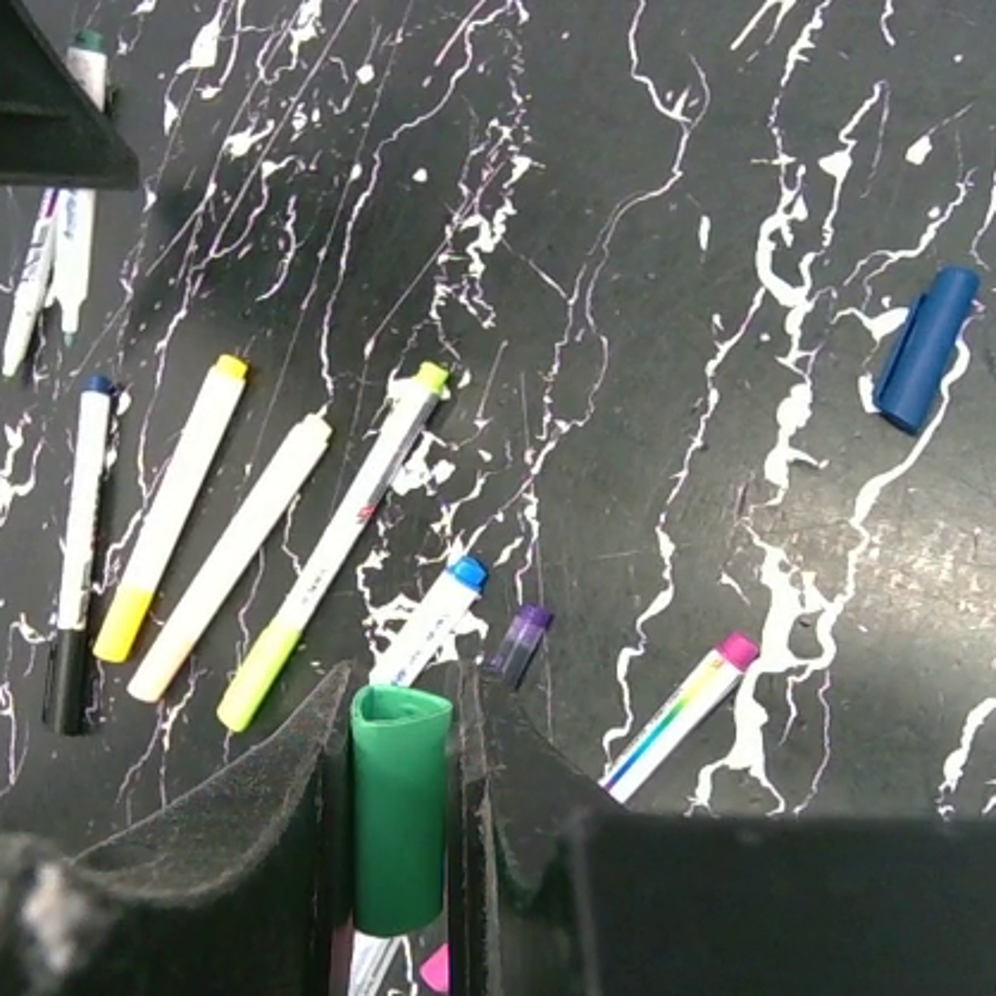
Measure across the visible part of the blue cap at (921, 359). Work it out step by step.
Actual size ≈ 4.2 cm
Edge pixels: (893, 421), (964, 267)
Apparent size = √((964 − 893)² + (421 − 267)²) = 170 px
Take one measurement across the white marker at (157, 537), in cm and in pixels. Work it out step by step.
Actual size ≈ 12.1 cm
Edge pixels: (107, 658), (234, 358)
Apparent size = √((234 − 107)² + (658 − 358)²) = 326 px
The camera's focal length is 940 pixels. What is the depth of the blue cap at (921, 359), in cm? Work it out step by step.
Depth = focal length × actual size ÷ apparent size = 940 × 4.2 ÷ 170 = 23.2 cm
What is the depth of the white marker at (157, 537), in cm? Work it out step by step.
Depth = focal length × actual size ÷ apparent size = 940 × 12.1 ÷ 326 = 34.9 cm
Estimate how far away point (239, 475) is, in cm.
34.2
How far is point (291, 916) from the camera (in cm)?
6.7
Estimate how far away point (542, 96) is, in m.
0.30
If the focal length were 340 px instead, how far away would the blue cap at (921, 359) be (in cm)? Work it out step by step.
Depth = focal length × actual size ÷ apparent size = 340 × 4.2 ÷ 170 = 8.4 cm
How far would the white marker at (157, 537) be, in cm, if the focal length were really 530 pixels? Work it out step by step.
Depth = focal length × actual size ÷ apparent size = 530 × 12.1 ÷ 326 = 19.7 cm
